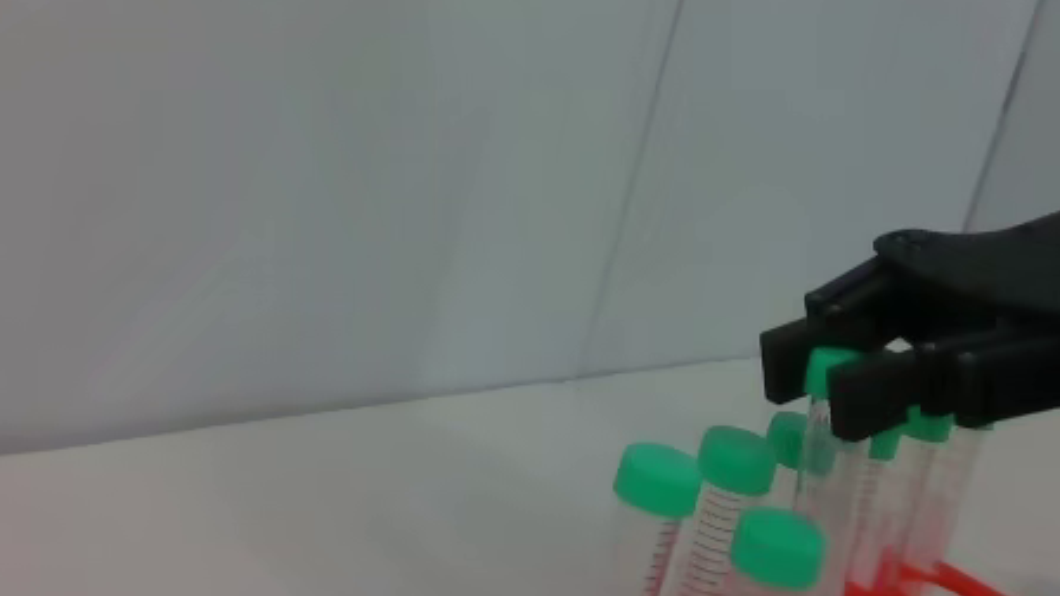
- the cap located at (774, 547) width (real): 1.9 centimeters.
